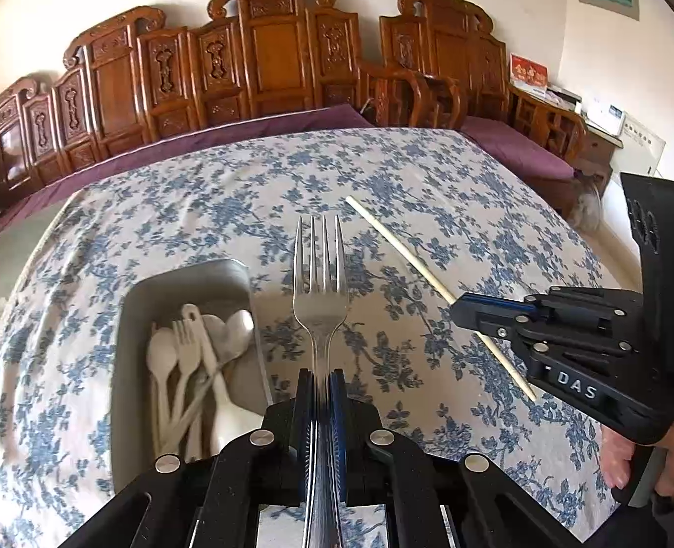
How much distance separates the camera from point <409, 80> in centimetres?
roughly 72.0 cm
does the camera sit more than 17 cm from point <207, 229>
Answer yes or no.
yes
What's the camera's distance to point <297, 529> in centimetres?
roughly 15.2 cm
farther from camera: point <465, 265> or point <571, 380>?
point <465, 265>
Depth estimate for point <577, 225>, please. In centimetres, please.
roughly 130.3 cm
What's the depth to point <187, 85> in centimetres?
roughly 96.7 cm
